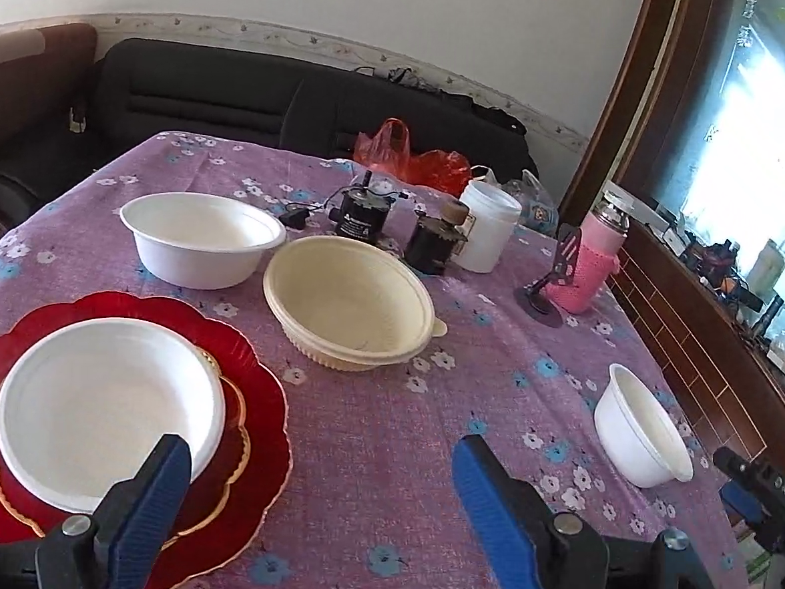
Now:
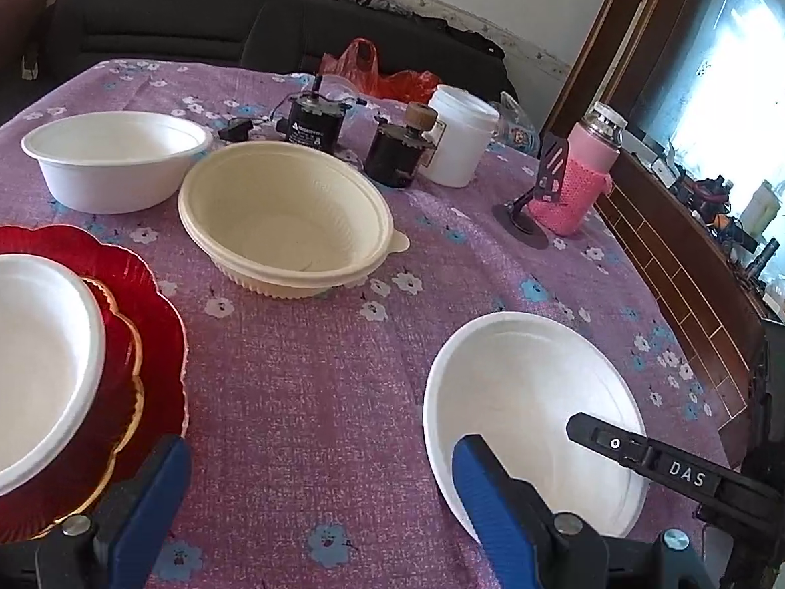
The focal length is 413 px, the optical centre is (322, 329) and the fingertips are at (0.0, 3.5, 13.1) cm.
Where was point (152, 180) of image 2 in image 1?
[238, 265]
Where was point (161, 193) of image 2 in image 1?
[241, 275]
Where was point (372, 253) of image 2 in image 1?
[418, 338]
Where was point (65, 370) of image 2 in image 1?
[176, 419]
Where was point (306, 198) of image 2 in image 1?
[362, 288]
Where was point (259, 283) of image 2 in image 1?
[327, 357]
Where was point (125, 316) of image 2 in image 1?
[228, 378]
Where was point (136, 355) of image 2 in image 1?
[241, 411]
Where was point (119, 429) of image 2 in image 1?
[232, 467]
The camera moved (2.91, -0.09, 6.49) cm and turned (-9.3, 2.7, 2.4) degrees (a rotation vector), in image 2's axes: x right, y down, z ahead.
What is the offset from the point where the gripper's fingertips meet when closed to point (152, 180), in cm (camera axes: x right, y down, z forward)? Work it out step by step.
Match in image 1: (238, 265)
Lens distortion: too large to triangulate
Estimated depth ≈ 24.7 cm
Right of the camera ≈ -11.4 cm
Down from the camera ≈ -10.0 cm
From the fingertips = (right, down, depth) − fingertips = (-11.4, -10.0, 24.7) − (0.0, 3.5, 13.1) = (-11.4, -13.5, 11.6) cm
Would the fingertips close on that exact spot? no
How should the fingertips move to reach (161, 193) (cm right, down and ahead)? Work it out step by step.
Match in image 1: (241, 275)
Lens distortion: too large to triangulate
Estimated depth ≈ 26.9 cm
Right of the camera ≈ -11.6 cm
Down from the camera ≈ -9.8 cm
From the fingertips = (right, down, depth) − fingertips = (-11.6, -9.8, 26.9) − (0.0, 3.5, 13.1) = (-11.6, -13.3, 13.8) cm
Would the fingertips close on that exact spot? no
